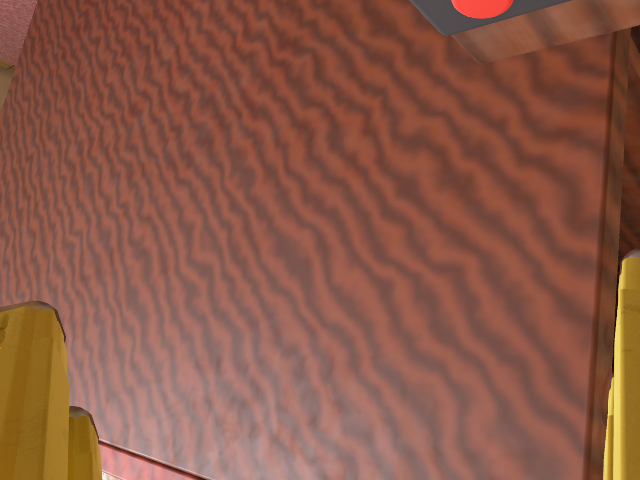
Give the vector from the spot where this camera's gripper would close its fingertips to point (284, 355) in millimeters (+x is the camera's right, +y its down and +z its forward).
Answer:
(-47, 113, 597)

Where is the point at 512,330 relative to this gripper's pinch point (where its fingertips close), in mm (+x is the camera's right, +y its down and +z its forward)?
(173, 57, 420)

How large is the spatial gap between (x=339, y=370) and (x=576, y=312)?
0.863ft

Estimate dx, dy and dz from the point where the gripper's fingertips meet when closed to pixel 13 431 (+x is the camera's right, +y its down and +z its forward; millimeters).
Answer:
(-53, 3, -47)

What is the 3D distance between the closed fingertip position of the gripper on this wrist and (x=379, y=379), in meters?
0.516

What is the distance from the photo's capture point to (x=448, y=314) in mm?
613

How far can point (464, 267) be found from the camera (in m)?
0.617

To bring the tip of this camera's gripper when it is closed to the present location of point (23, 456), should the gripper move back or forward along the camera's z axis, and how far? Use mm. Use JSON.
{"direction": "back", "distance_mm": 53}

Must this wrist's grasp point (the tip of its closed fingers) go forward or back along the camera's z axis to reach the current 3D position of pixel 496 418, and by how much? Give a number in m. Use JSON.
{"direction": "forward", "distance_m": 0.405}

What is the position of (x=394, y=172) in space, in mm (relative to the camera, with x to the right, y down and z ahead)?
(87, -79, 715)

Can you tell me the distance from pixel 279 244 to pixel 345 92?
0.220 m

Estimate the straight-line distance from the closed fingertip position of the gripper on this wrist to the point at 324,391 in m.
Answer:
0.560

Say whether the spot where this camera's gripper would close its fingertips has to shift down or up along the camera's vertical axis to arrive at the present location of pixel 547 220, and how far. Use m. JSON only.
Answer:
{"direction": "up", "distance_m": 0.045}

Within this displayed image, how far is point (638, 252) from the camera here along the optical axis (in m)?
0.127

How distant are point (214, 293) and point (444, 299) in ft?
1.208

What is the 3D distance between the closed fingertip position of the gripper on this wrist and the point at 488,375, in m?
0.459

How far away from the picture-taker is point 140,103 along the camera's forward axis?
3.900 ft

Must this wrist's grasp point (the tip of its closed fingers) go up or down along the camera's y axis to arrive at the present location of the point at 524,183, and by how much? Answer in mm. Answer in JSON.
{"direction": "up", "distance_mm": 82}

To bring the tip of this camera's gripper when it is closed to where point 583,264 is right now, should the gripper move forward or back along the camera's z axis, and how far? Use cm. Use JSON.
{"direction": "forward", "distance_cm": 39.6}

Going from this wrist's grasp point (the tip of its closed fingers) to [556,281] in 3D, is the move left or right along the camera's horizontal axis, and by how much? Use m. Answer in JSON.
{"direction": "right", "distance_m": 0.209}
